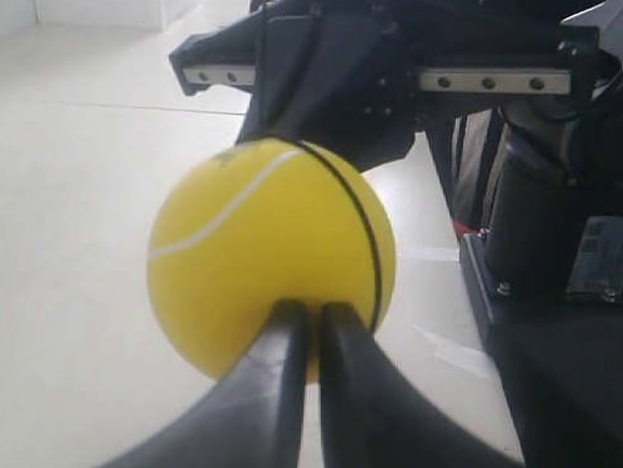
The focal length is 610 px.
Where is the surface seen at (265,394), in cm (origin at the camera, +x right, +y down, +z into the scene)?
(-0.6, 2.1, 8.1)

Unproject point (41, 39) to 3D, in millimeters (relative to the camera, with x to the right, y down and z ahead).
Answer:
(-451, -326, 1029)

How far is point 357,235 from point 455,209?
474mm

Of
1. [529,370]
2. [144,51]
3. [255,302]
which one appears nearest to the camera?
[255,302]

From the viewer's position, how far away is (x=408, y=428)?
7.3 cm

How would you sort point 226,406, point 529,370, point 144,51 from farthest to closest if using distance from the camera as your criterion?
point 144,51
point 529,370
point 226,406

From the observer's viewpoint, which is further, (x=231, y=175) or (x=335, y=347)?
(x=231, y=175)

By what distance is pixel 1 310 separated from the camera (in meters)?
0.431

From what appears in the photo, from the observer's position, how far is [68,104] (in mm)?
774

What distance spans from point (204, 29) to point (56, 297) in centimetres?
81.4

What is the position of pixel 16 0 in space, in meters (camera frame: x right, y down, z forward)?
(-0.503, -0.399, 1.049)

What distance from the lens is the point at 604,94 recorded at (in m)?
0.331

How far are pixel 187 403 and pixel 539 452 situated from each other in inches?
7.80

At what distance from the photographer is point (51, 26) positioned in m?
1.105

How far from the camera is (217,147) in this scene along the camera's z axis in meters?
0.668

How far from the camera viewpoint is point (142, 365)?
1.279 ft

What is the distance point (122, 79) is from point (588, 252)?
67.9 centimetres

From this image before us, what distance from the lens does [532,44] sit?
0.216 meters

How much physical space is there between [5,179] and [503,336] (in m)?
0.476

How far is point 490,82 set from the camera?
0.736ft

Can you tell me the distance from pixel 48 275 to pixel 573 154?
0.374m

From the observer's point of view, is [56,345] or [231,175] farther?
[56,345]

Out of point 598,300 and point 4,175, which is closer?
point 598,300
